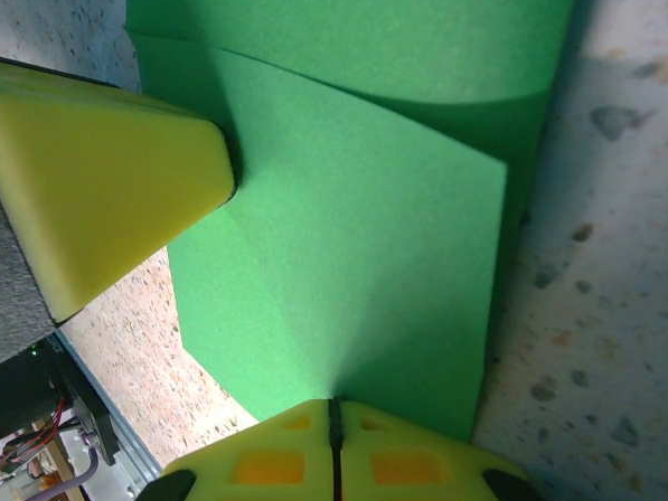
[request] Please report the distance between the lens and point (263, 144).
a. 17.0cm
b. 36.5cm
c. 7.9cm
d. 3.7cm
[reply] c.
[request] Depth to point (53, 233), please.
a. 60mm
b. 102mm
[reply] a.
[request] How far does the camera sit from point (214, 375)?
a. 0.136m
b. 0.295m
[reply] a.
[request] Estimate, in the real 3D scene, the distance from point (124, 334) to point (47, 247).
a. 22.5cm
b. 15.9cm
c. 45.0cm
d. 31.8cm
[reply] b.
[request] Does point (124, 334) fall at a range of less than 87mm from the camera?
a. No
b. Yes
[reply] a.
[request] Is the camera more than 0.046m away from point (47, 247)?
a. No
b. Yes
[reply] b.
